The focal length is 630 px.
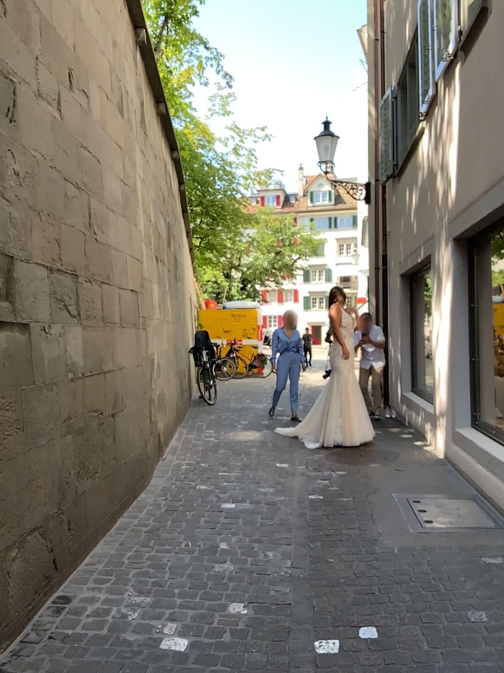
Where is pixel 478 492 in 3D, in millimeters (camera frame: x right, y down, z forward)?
(1680, 1156, 4621)

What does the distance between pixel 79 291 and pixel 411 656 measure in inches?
103

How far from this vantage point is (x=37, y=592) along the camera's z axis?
2.94 meters

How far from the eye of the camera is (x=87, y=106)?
4.25 metres

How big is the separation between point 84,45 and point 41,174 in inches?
60.5

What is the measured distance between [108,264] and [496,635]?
10.8ft

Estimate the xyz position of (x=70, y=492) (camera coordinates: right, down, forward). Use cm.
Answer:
(-98, 84, 340)

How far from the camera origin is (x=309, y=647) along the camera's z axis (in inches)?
102

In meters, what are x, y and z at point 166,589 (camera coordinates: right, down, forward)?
(-0.43, 1.26, 3.16)

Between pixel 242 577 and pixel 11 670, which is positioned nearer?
pixel 11 670

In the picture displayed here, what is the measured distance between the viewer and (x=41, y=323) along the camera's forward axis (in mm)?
3141

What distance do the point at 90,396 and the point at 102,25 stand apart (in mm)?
3040

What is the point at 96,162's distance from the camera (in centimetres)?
437

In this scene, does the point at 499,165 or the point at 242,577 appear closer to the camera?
the point at 242,577

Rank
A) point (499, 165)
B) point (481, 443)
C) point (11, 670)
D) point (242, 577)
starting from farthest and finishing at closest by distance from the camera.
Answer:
point (481, 443)
point (499, 165)
point (242, 577)
point (11, 670)

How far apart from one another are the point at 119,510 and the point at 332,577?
173 cm

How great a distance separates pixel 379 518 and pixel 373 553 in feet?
2.04

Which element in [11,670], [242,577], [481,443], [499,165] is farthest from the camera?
[481,443]

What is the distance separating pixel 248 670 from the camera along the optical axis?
7.99 feet

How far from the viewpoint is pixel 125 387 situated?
15.6 feet

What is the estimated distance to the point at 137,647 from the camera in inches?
103

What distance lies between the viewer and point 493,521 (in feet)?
13.2

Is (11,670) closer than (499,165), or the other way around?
(11,670)
